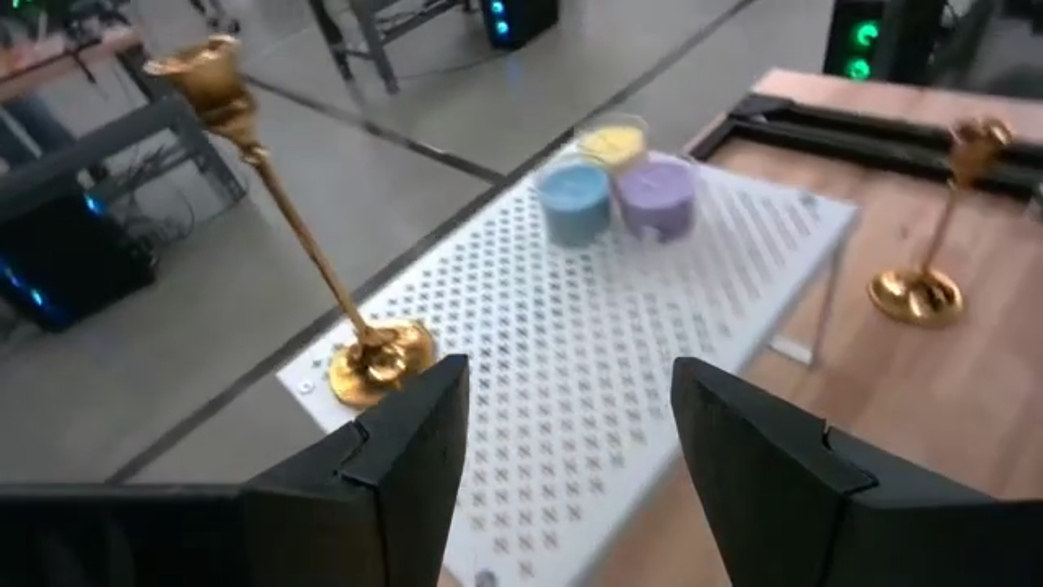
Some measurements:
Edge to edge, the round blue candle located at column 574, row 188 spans 45 mm.
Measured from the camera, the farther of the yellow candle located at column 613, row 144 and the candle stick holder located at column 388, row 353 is the yellow candle.
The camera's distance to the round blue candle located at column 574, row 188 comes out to 364 mm.
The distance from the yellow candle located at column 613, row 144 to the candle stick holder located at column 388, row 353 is 218 mm.
